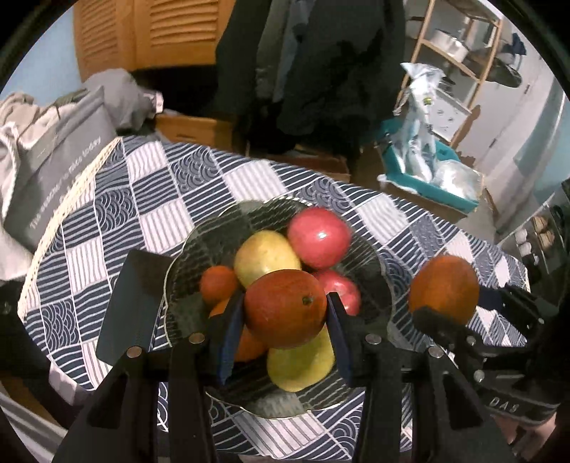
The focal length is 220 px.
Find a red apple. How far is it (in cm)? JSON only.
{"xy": [319, 237], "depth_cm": 21.7}
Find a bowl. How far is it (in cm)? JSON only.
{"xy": [214, 242], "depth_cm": 27.6}
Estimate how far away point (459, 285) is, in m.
0.105
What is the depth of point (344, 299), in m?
0.200
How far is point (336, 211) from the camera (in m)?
0.310
